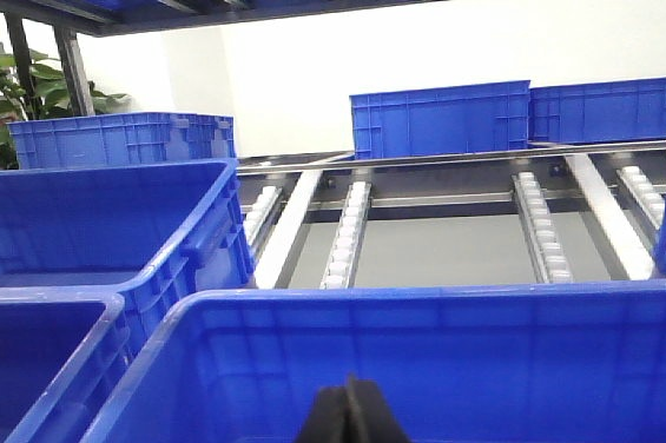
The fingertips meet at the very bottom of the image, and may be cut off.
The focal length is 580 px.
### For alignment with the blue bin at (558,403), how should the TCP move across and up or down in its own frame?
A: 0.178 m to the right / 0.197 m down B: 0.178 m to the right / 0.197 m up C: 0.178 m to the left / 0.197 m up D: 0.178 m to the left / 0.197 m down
A

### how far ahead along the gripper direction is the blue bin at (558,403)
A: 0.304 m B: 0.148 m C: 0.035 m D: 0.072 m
A

